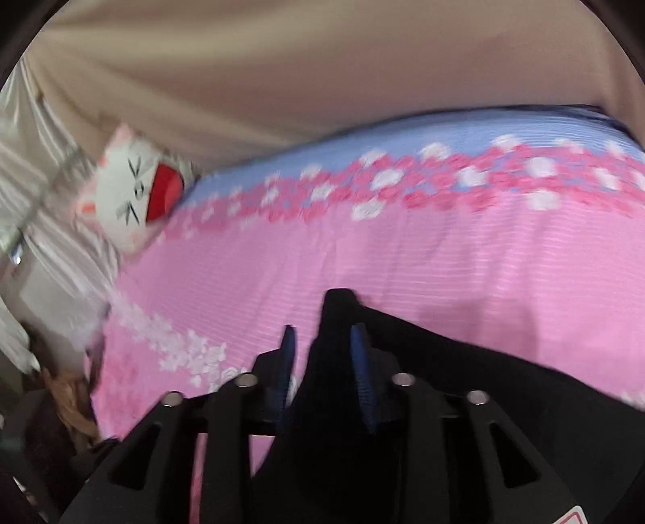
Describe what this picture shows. A black two-fingered gripper is at a dark piece of fabric on a pink and blue floral-patterned cloth, with a cartoon-face cushion in the background.
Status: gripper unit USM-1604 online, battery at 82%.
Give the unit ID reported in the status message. USM-1604
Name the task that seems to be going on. Handling a piece of black fabric
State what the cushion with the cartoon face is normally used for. It is normally used for resting or supporting the head or body, or as decoration.
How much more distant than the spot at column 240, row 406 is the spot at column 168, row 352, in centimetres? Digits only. 20
